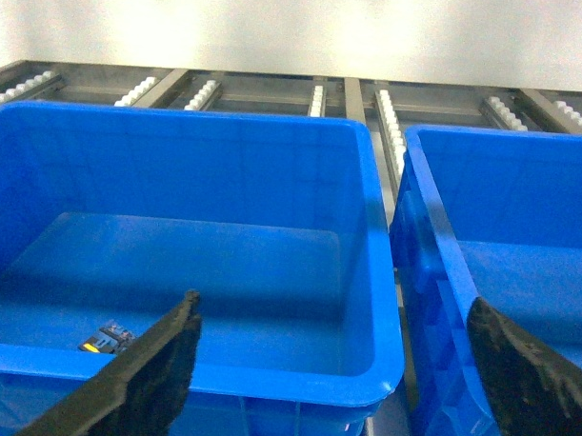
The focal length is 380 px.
point (x=579, y=115) depth from viewpoint:
91.2 centimetres
far object point (x=233, y=130) vs point (x=189, y=85):
Point (x=189, y=85)
distance point (x=233, y=130) to point (x=26, y=144):
25.7 centimetres
direct distance point (x=104, y=406)–point (x=550, y=344):
46.8 centimetres
real distance point (x=579, y=115) to point (x=189, y=85):
96.7 centimetres
